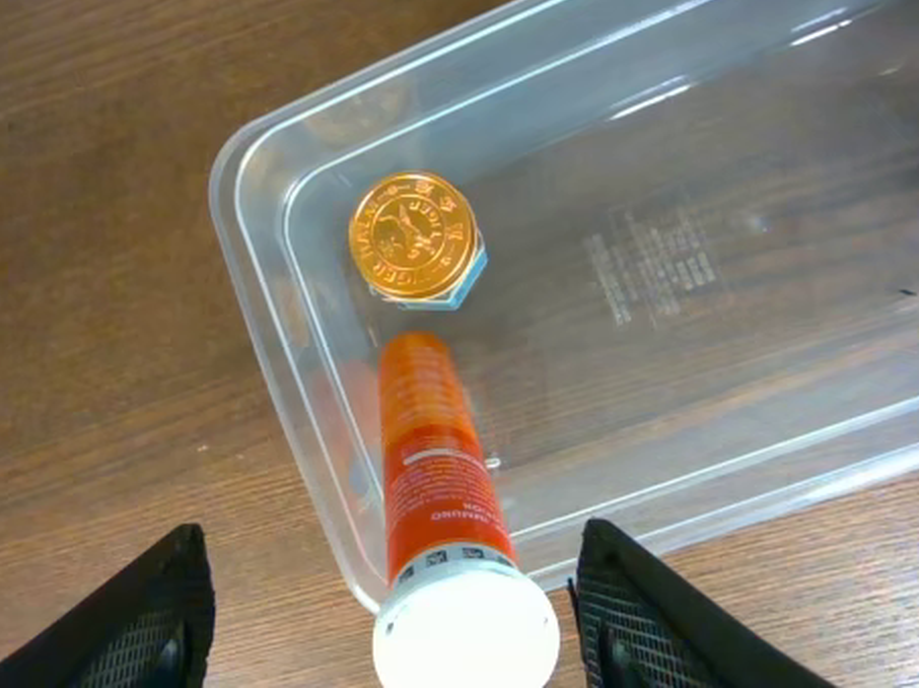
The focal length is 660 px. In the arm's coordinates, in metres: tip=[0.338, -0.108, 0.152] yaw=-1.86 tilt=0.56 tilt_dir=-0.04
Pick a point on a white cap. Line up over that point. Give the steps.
White cap: at (467, 626)
Spot straight below the gripper: (427, 501)
Offset right in the image: about 0.009 m
Offset up in the image: about -0.017 m
Image right, in the arm's axes = (cos(yaw), sin(yaw)) = (cos(-1.86), sin(-1.86)) = (-0.285, -0.958)
Image up, in the arm's axes = (-sin(yaw), cos(yaw)) = (0.958, -0.285)
Move = offset right * image right + offset up * image up = 0.009 * (-0.285, -0.958) + (-0.017) * (0.958, -0.285) = (-0.019, -0.004) m
Goal = tip + move = (0.338, -0.108) + (-0.019, -0.004) = (0.319, -0.112) m
Distance to move = sqrt((-0.019)^2 + (-0.004)^2) = 0.019 m
Lined up to begin with (within 0.02 m)? 0.019 < 0.02, so yes
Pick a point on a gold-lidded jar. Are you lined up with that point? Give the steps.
Gold-lidded jar: at (412, 230)
Spot straight below the gripper: (427, 501)
Offset right in the image: about -0.011 m
Offset up in the image: about 0.072 m
Image right, in the arm's axes = (cos(yaw), sin(yaw)) = (cos(-1.86), sin(-1.86)) = (-0.285, -0.958)
Image up, in the arm's axes = (-sin(yaw), cos(yaw)) = (0.958, -0.285)
Move = offset right * image right + offset up * image up = -0.011 * (-0.285, -0.958) + 0.072 * (0.958, -0.285) = (0.072, -0.010) m
Goal = tip + move = (0.338, -0.108) + (0.072, -0.010) = (0.410, -0.118) m
Distance to move = sqrt(0.072^2 + (-0.010)^2) = 0.073 m
Lined up (within 0.02 m)? 0.073 >= 0.02, so no
